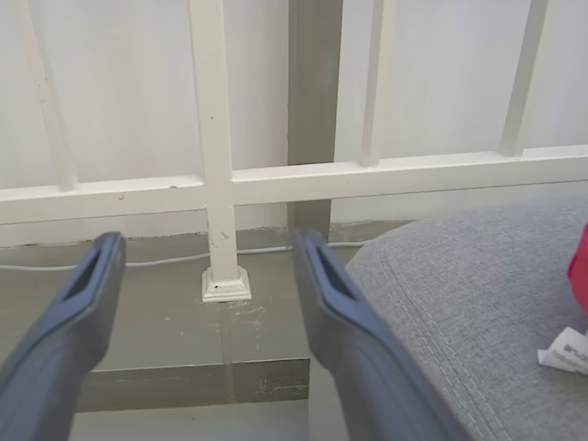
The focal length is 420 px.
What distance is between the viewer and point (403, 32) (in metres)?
0.777

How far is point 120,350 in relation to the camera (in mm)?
521

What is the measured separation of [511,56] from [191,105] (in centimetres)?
57.7

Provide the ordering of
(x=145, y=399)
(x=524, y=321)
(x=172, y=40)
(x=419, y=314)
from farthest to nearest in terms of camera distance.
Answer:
1. (x=172, y=40)
2. (x=145, y=399)
3. (x=419, y=314)
4. (x=524, y=321)

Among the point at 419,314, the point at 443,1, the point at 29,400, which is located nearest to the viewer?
the point at 29,400

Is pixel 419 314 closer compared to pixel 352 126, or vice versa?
pixel 419 314

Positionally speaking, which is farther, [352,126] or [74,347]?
[352,126]

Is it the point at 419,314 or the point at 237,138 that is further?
the point at 237,138

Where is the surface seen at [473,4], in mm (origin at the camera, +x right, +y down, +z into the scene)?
(300, -368, 783)

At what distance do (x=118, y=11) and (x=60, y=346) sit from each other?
0.730 meters

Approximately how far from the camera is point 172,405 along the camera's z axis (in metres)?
0.530

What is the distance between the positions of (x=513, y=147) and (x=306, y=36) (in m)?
0.331

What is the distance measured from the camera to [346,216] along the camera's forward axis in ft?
2.818

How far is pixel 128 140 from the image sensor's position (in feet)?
2.450

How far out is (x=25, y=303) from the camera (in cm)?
58.4

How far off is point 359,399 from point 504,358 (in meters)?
0.156

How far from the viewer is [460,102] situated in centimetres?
86.3

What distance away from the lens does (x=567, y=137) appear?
3.145 ft

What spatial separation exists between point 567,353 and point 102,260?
18.4 cm

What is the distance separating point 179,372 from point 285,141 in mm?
489

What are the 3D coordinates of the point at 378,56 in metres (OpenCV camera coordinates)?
(0.097, -0.195, 0.529)

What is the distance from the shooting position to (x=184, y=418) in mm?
523

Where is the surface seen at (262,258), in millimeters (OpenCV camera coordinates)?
(-55, 66, 725)
